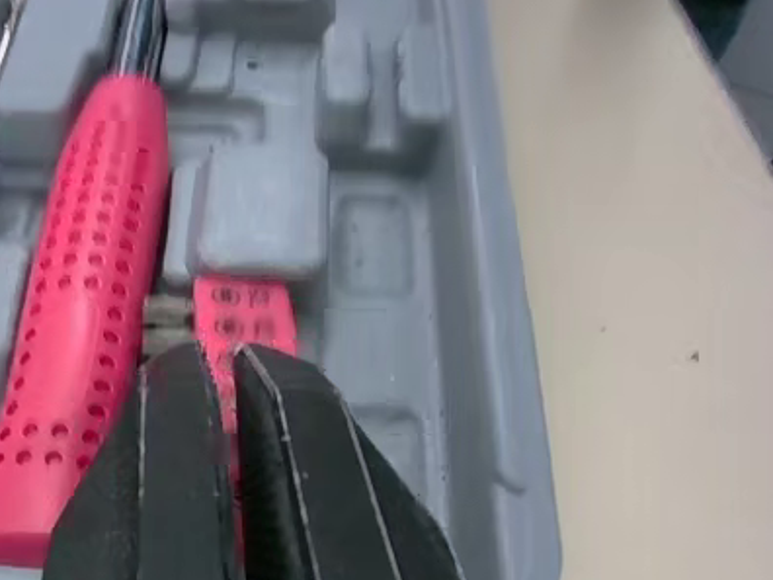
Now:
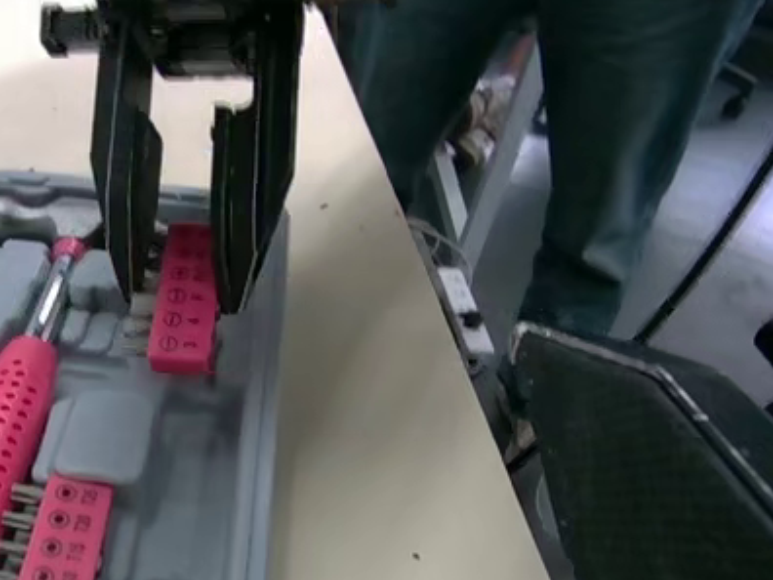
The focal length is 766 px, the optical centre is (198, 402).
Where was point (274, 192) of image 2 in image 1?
out of view
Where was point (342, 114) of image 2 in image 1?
out of view
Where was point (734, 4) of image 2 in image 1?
out of view
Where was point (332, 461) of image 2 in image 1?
[549, 229]
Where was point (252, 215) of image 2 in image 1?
out of view
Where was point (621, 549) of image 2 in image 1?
on the gripper
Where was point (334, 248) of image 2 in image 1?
out of view
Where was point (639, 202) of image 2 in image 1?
out of view
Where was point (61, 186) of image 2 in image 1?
out of view
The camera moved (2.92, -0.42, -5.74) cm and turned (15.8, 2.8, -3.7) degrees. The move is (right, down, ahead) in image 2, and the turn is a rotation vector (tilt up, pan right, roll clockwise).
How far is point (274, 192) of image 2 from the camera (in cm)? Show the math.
In image 1: out of view, so can't triangulate
Depth by eye ~ 19.3 cm
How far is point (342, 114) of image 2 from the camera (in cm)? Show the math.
In image 1: out of view, so can't triangulate
Depth by eye ~ 36.3 cm
